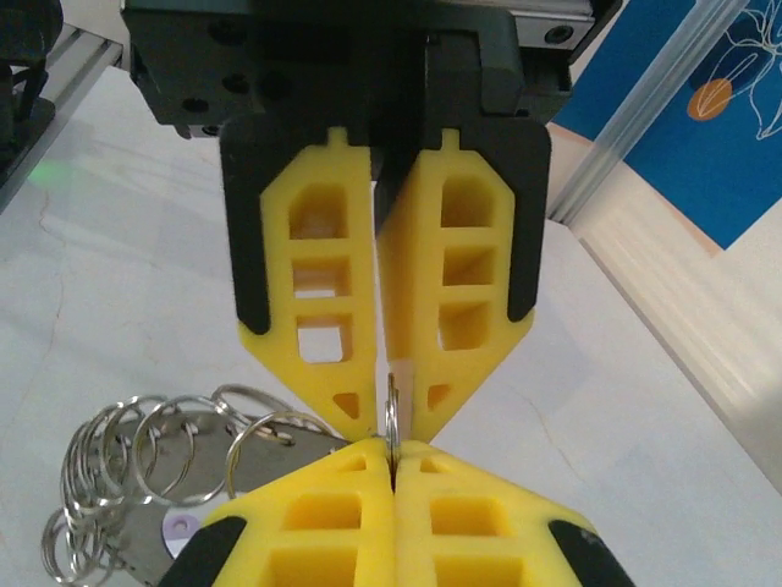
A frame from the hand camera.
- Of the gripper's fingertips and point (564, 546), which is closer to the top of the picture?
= the gripper's fingertips
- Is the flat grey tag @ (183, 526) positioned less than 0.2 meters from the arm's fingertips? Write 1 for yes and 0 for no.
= 1
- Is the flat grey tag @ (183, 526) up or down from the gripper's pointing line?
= down
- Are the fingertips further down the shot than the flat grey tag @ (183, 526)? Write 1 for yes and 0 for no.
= 0
